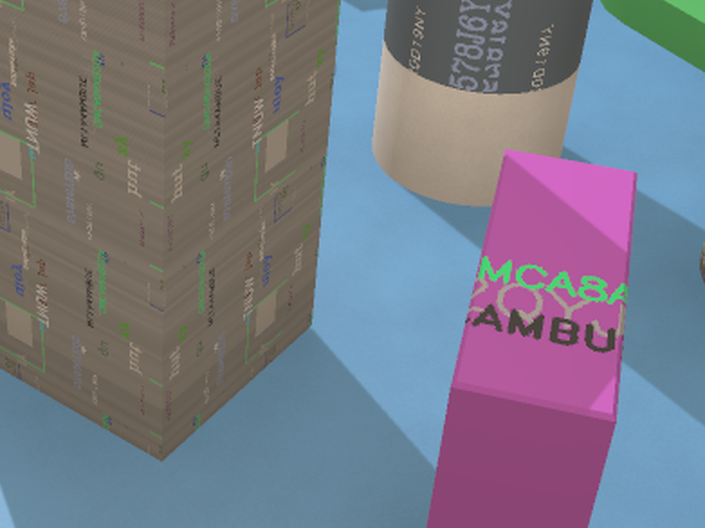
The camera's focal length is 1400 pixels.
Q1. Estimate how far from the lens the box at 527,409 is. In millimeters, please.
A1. Roughly 228 mm

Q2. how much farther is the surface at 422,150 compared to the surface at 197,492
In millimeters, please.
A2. Roughly 97 mm

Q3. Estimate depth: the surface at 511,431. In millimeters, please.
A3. Roughly 231 mm

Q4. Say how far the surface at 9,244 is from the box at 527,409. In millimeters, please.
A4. Roughly 150 mm

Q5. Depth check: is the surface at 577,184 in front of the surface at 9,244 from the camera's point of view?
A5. Yes

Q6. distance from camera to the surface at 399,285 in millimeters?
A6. Roughly 399 mm

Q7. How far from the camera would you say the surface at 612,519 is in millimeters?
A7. Roughly 336 mm

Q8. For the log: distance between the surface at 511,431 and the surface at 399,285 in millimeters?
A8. Roughly 170 mm

